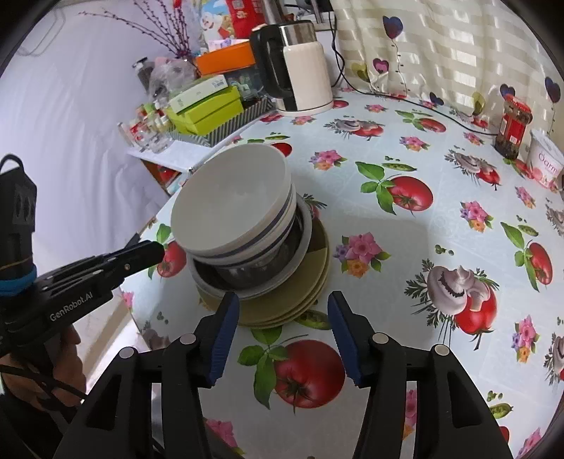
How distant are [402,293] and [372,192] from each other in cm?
14.2

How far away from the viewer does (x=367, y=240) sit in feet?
0.755

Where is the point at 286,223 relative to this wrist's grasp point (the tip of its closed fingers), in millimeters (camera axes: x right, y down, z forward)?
(3, -49, 28)

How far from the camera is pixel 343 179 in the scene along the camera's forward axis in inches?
11.57

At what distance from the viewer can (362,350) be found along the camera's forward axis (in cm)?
7.3

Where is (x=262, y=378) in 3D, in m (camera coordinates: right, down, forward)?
(-0.018, 0.131, 0.176)

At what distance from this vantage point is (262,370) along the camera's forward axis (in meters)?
0.181

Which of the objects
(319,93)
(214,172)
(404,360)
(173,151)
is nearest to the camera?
(404,360)

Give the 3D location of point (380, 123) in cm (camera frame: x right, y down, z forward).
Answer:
(20.3, -23.8, 36.4)

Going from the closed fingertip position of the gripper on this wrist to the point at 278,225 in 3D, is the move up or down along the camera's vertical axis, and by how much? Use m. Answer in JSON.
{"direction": "up", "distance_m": 0.046}

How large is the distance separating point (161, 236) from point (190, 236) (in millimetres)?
224

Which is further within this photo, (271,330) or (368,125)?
(368,125)

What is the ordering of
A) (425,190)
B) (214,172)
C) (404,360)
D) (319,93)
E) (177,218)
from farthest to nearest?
(319,93) > (425,190) > (214,172) > (177,218) > (404,360)

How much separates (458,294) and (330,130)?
0.360 meters

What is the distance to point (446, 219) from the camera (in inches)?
8.42

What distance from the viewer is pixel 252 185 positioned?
0.174 metres

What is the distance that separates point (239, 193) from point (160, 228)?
9.75 inches

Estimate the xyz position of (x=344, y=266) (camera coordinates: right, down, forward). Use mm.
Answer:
(67, 27, 221)

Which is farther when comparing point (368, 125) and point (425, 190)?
point (368, 125)

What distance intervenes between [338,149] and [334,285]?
23.9 centimetres

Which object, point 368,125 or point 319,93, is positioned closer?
point 368,125

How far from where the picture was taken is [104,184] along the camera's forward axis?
2.556 feet

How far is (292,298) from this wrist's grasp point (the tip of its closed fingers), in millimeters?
59

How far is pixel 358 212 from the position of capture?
0.839 feet

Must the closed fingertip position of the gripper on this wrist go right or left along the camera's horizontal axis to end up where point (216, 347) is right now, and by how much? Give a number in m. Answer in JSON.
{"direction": "left", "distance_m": 0.026}

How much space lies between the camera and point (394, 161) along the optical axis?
0.291 m

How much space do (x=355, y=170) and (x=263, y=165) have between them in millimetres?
184
